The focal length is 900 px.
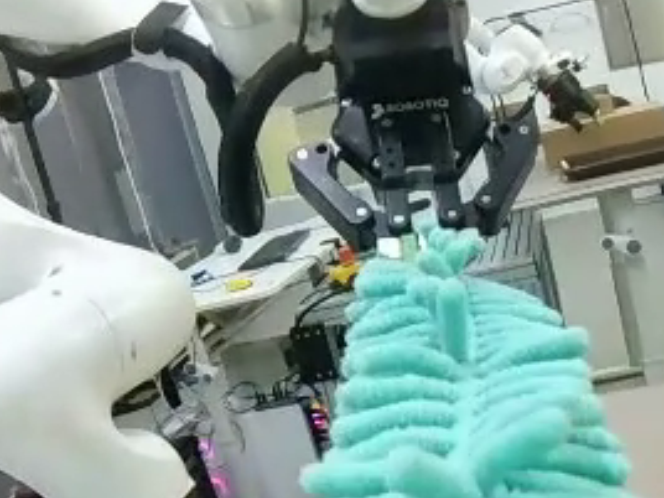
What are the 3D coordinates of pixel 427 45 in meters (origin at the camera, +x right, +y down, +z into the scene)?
(0.047, -0.105, 0.450)

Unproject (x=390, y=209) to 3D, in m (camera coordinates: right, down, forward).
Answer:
(0.029, -0.020, 0.452)

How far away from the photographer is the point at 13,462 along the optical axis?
0.63 metres

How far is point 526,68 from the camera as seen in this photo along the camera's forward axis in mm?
2207

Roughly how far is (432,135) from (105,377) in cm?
32.9

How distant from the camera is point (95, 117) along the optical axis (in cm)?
560.6

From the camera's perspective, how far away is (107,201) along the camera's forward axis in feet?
18.41

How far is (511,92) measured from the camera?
223.5cm

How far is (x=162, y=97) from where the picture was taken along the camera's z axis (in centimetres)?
624.9

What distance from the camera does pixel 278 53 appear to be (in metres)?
0.54

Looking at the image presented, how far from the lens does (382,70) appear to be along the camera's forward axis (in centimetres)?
46.3

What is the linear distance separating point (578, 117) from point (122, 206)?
157.30 inches

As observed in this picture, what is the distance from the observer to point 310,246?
277.9cm

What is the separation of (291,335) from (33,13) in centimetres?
176.9

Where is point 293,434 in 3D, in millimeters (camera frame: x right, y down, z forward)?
(-106, 491, 2346)
